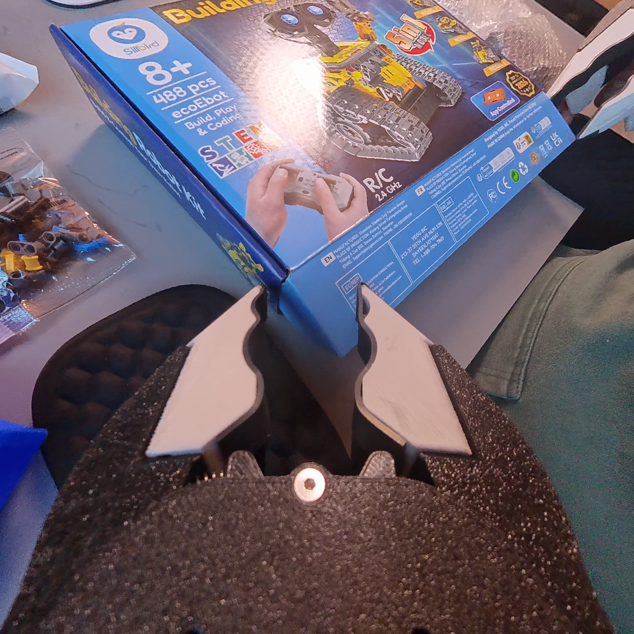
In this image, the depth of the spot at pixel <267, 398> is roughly 0.16 metres.
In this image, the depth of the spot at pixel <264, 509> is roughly 0.05 metres.
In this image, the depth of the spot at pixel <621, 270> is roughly 0.21 metres.
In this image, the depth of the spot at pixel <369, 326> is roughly 0.10 metres.
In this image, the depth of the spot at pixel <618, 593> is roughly 0.13 metres.
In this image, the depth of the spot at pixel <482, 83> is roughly 0.22 metres.
